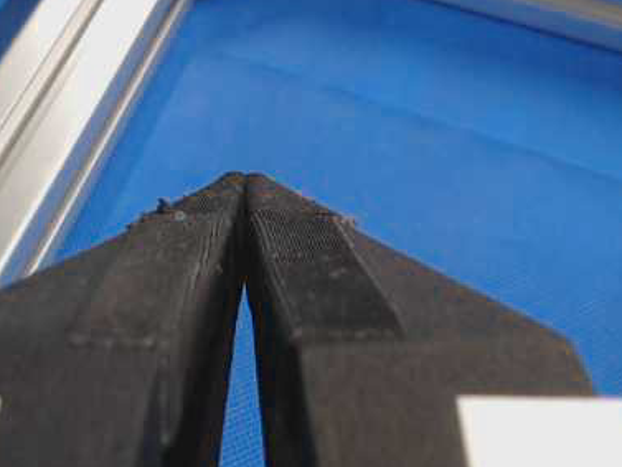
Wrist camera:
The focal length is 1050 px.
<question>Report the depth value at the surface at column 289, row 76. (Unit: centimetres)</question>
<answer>Around 30 centimetres.</answer>
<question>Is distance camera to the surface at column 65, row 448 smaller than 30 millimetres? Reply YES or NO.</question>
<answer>NO.</answer>
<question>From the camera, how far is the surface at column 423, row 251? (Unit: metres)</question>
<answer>Around 0.28 metres.</answer>
